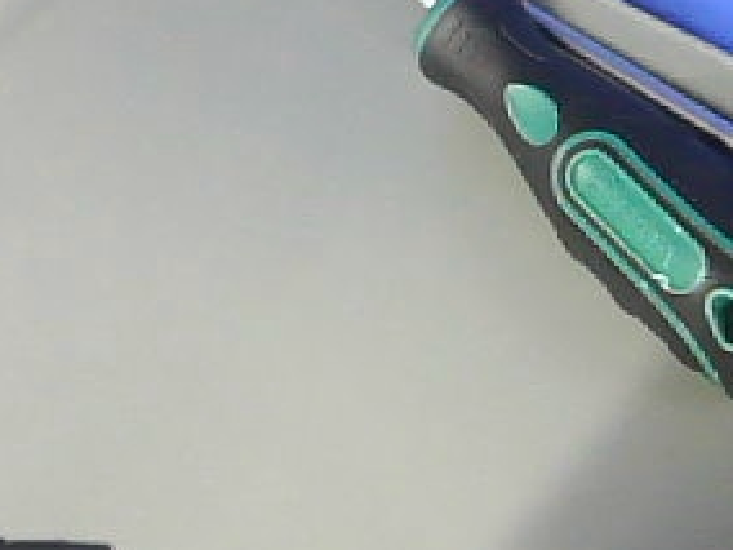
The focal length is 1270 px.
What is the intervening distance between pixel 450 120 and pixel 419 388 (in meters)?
0.066

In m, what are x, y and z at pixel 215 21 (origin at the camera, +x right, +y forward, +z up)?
(-0.036, 0.308, 0.060)

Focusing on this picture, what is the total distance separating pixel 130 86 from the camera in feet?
0.990

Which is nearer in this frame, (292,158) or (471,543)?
(471,543)

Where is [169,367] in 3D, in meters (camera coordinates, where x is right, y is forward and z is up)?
(-0.040, 0.259, -0.019)

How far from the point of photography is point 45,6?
321 millimetres

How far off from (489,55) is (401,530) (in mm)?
95

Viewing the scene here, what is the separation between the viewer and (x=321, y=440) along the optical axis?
0.244m

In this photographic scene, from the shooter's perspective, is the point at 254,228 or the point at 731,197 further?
the point at 254,228

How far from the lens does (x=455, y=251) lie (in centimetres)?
26.2

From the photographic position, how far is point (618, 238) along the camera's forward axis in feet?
0.740

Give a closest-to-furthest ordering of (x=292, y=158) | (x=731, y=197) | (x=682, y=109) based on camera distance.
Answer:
(x=731, y=197) < (x=682, y=109) < (x=292, y=158)

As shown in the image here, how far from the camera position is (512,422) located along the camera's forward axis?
9.43 inches

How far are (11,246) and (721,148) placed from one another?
15.1 cm

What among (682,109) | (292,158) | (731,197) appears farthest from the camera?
(292,158)

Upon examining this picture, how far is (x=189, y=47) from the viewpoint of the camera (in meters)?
0.305

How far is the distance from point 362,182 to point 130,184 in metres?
0.052

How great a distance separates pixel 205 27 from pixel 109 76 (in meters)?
0.025

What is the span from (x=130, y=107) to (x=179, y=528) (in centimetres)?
10.6

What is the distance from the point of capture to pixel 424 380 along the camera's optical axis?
0.247 metres

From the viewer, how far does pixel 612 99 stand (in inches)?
9.44

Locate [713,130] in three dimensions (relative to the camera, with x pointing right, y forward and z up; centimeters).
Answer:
(6.8, 24.9, 2.9)

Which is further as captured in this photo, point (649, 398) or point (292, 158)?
point (292, 158)
